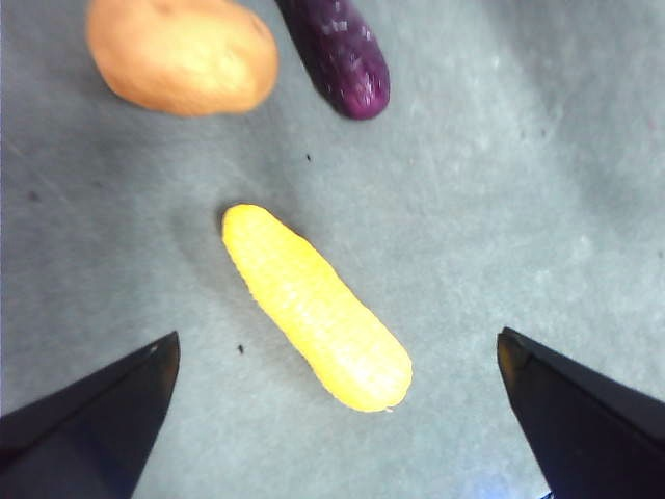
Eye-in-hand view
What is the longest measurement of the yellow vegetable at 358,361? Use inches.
5.1in
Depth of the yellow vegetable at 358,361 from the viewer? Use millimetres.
232mm
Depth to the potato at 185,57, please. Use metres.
0.215m
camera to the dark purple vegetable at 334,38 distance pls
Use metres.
0.272m
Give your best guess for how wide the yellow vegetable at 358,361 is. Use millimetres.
38mm
